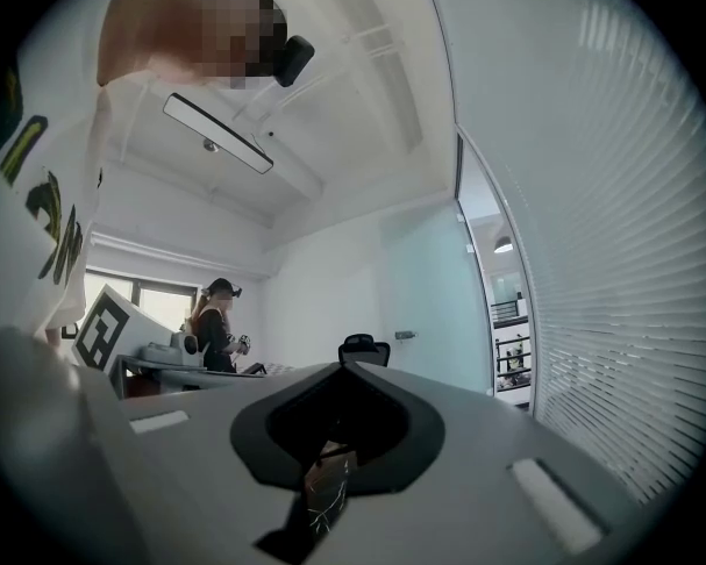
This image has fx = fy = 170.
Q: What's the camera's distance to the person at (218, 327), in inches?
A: The camera is 46.1 inches from the person at (218, 327).
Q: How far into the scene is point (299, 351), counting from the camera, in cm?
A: Depth: 229.7 centimetres.
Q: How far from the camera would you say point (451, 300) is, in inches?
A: It's roughly 63.6 inches from the lens.
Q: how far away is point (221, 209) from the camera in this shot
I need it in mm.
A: I'd say 2280 millimetres.
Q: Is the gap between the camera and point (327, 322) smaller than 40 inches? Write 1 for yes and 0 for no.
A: 0
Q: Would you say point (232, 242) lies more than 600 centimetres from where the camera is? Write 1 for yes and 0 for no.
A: 0
